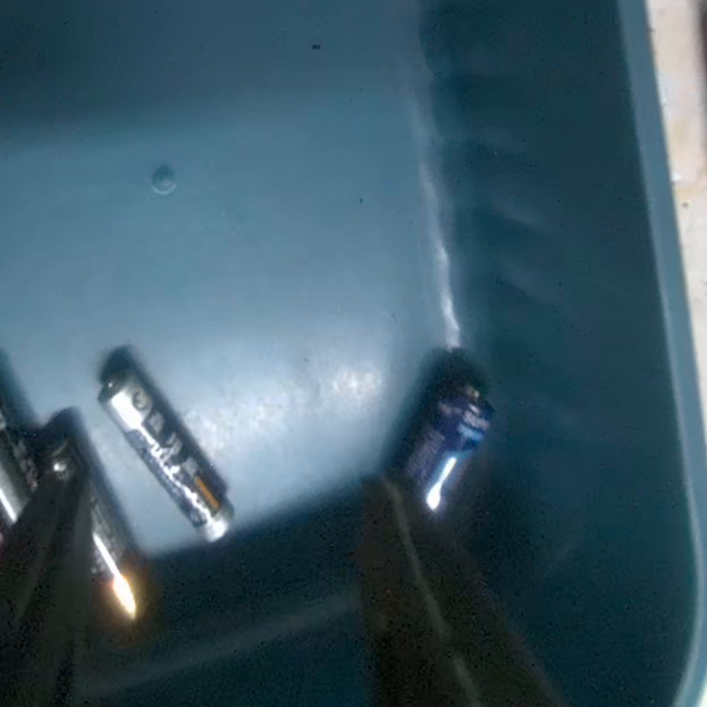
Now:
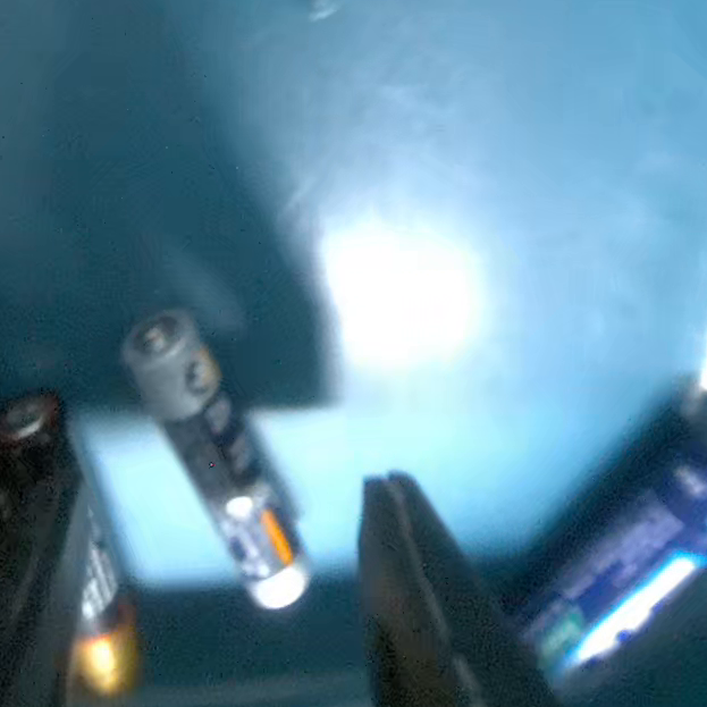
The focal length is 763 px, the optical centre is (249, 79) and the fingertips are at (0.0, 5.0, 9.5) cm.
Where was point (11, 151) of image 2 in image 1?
[14, 293]
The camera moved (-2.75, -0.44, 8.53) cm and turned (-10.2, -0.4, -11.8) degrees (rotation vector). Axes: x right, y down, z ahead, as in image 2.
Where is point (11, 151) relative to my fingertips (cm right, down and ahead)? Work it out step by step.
Match in image 1: (14, 293)
Lens distortion: small, but non-square pixels can throw off triangulation
Depth by eye ≈ 9.1 cm
Right of the camera = (x - centre x) × depth / focal length = (11 - 249) × 9.1 / 763 = -2.8 cm
Down from the camera = (y - centre y) × depth / focal length = (151 - 79) × 9.1 / 763 = 0.9 cm
From the fingertips = (right, down, depth) - fingertips = (-2.8, 0.9, 9.1) - (0.0, 5.0, 9.5) = (-2.8, -4.1, -0.4) cm
Between the fingers? no
